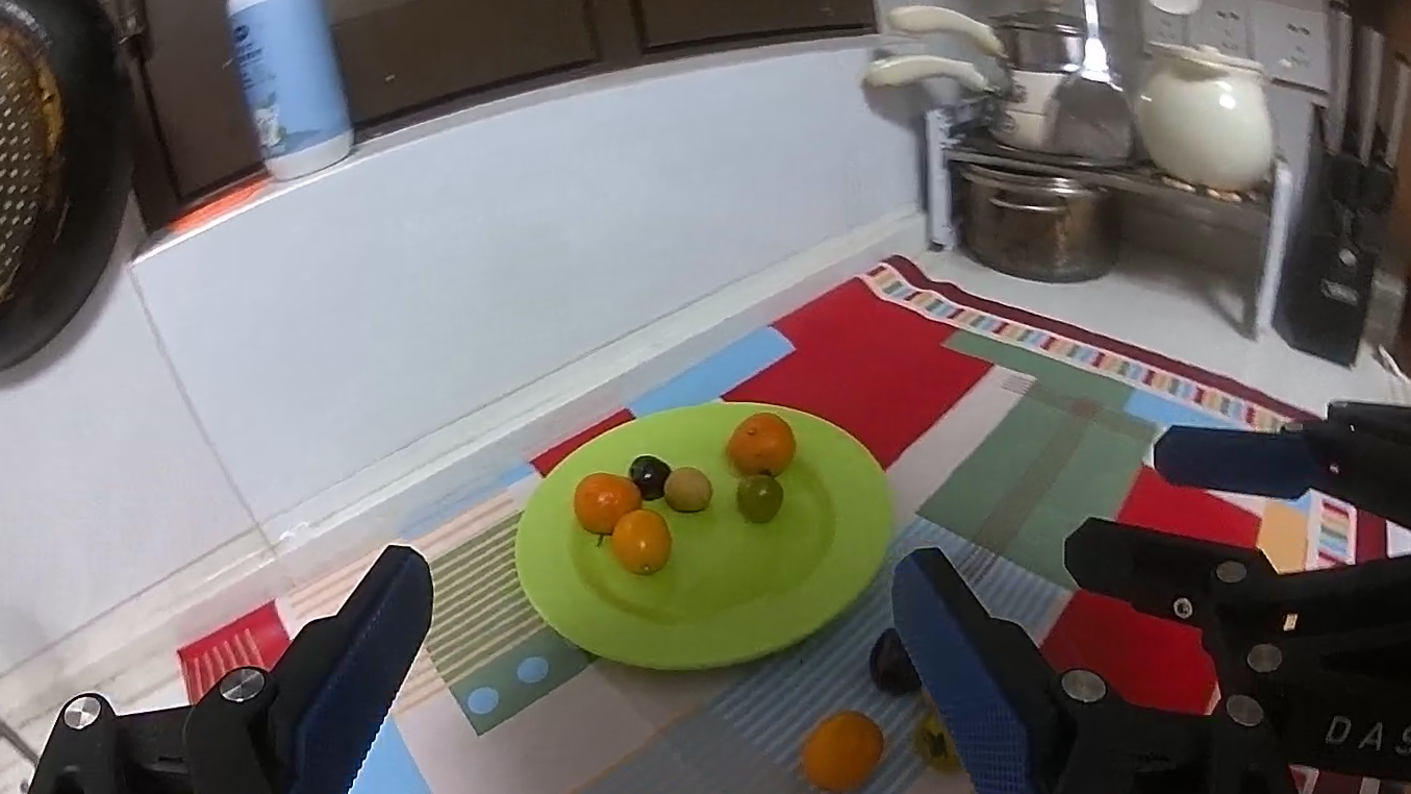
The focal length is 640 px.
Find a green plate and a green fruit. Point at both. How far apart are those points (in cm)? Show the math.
Green plate: pixel (741, 592), depth ≈ 32.5 cm
Green fruit: pixel (759, 493), depth ≈ 35.9 cm
Difference across the image ≈ 5.0 cm
Depth difference = 35.9 − 32.5 = 3.4 cm
Distance = √(difference across the image² + depth difference²) = √(5.0² + 3.4²) = 6.0 cm
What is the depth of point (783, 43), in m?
0.579
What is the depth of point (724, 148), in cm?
48.9
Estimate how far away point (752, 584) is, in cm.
32.8
